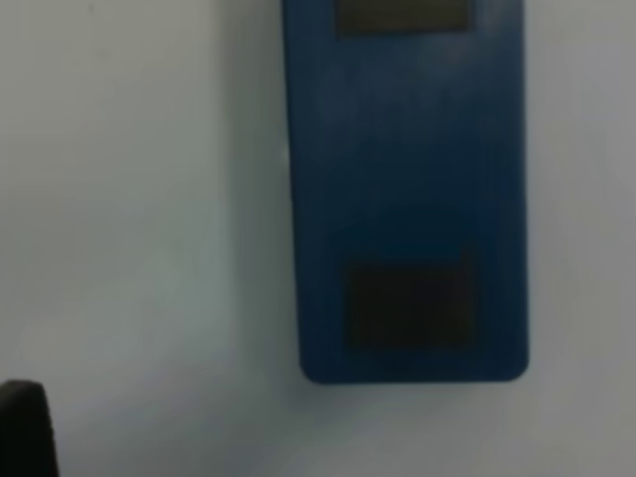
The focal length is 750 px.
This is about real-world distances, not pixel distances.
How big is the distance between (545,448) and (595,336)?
3.3 cm

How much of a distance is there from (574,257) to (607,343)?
24 millimetres

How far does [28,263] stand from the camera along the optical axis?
20.6cm

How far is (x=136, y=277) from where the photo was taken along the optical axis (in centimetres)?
20.4

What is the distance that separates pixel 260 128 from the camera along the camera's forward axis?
7.86 inches

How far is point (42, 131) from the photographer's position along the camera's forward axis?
205mm

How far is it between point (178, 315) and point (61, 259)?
35 mm

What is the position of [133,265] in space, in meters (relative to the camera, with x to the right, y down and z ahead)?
(-0.050, 0.007, 0.204)

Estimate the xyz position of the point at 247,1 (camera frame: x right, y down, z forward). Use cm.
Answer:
(-1.8, -6.1, 19.9)

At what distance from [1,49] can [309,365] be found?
0.12 meters

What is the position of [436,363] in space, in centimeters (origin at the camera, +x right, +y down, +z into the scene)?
(2.7, 2.8, 17.2)

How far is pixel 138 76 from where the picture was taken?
0.20 metres

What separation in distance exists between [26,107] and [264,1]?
0.07 m

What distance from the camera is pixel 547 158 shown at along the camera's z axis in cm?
19.9

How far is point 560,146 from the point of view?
19.9 cm

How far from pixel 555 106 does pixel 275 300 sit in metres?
0.09

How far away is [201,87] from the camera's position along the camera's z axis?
0.659ft

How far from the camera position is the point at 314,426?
0.670 ft
